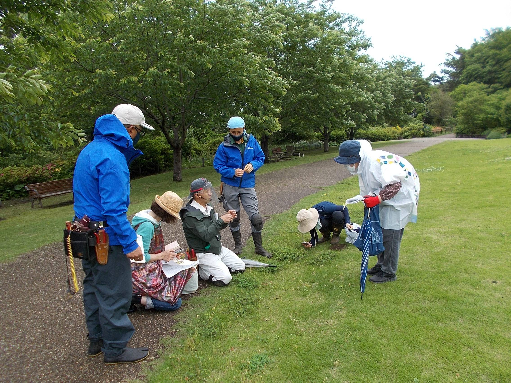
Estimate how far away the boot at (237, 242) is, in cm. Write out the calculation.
Endpoints: (235, 231), (238, 254)
Real size: about 29.6 cm
Apparent size = sqrt((238 - 235)^2 + (254 - 231)^2) = 23 px
Focal length: about 380 px
Depth = focal length * real size / apparent size = 380 * 29.6 / 23 = 489.0 cm
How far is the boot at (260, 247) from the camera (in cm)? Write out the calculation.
Endpoints: (254, 233), (268, 258)
Real size: about 34.9 cm
Apparent size = sqrt((268 - 254)^2 + (258 - 233)^2) = 29 px
Depth = focal length * real size / apparent size = 380 * 34.9 / 29 = 457.3 cm
